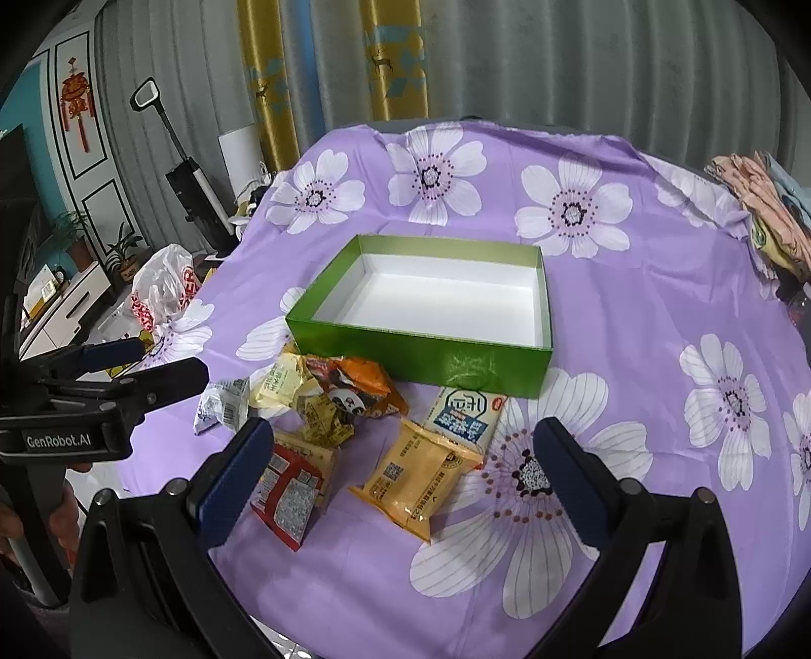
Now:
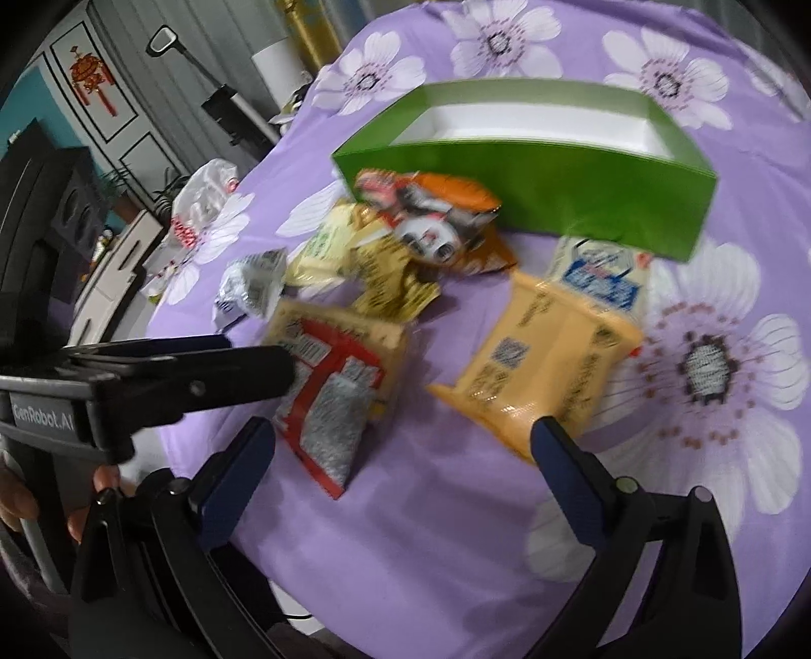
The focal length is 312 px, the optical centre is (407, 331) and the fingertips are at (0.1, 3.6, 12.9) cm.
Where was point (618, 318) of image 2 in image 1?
[465, 448]
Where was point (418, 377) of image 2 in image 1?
[342, 482]
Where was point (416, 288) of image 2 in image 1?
[340, 427]
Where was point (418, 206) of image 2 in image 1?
[343, 381]
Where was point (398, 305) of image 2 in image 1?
[329, 436]
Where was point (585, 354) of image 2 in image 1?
[437, 472]
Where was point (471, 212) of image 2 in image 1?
[373, 393]
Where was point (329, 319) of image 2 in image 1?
[286, 442]
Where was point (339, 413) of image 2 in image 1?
[298, 501]
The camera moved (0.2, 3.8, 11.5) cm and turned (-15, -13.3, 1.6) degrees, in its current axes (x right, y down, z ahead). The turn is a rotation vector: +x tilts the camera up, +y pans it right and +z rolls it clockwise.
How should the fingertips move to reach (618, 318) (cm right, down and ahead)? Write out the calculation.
In image 1: (465, 448)
Lens distortion: too large to triangulate
Depth ≈ 13.4 cm
Right of the camera ≈ 10.9 cm
Down from the camera ≈ -0.7 cm
Offset = (right, down, depth) − fingertips = (10.9, -0.7, 13.4) − (0.1, 3.6, 12.9) = (10.8, -4.3, 0.5) cm
Would closing now pinch that exact spot? no
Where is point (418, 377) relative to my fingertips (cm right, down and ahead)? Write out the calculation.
In image 1: (342, 482)
Lens distortion: too large to triangulate
Depth ≈ 17.2 cm
Right of the camera = (x − centre x) × depth / focal length = (418 − 407) × 17.2 / 312 = 0.6 cm
Down from the camera = (y − centre y) × depth / focal length = (377 − 331) × 17.2 / 312 = 2.5 cm
Offset = (right, down, depth) − fingertips = (0.6, 2.5, 17.2) − (0.1, 3.6, 12.9) = (0.5, -1.1, 4.3) cm
Would closing now pinch that exact spot? no
